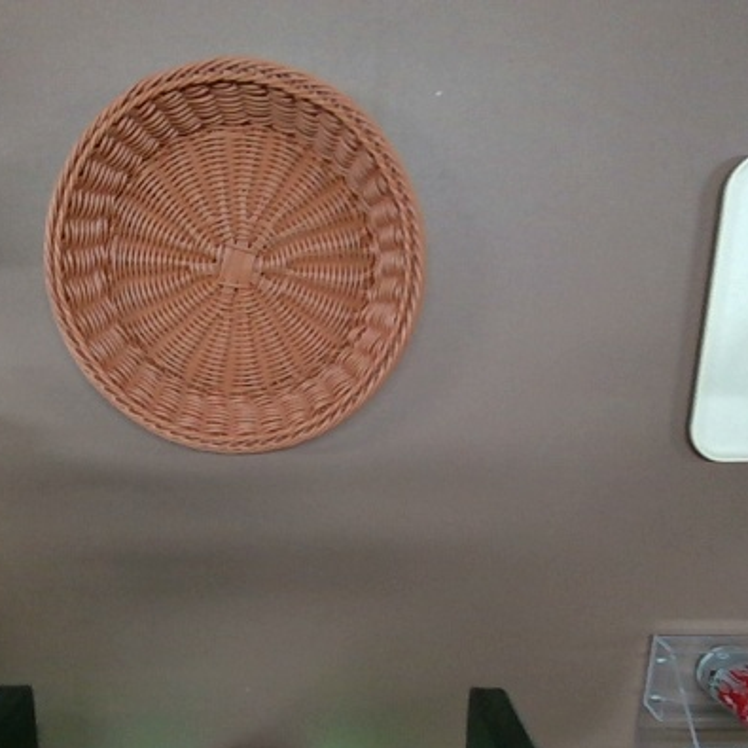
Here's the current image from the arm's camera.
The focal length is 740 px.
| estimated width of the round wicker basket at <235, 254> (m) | 0.288 |
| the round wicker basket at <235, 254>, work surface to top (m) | 0.056 |
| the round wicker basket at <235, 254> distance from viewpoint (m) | 0.602 |
